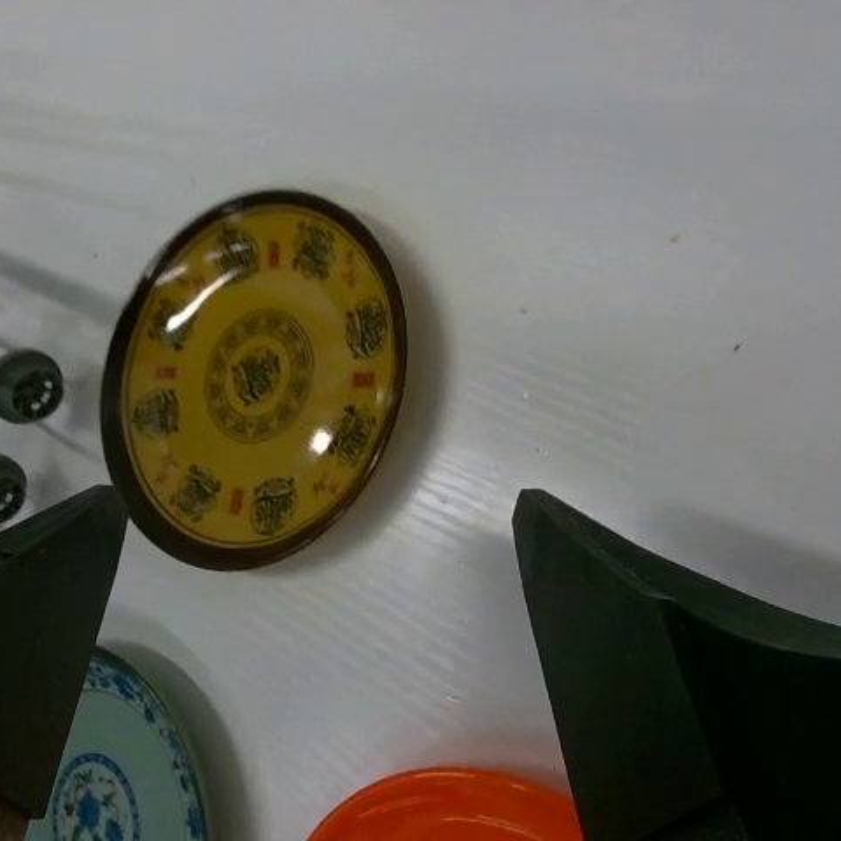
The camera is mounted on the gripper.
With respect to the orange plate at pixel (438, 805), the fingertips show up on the left side of the frame.
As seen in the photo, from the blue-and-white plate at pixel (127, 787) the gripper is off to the right.
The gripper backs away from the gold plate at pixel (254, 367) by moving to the right.
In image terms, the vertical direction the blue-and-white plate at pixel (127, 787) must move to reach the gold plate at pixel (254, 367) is up.
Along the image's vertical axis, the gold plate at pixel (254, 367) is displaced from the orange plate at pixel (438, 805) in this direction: up.
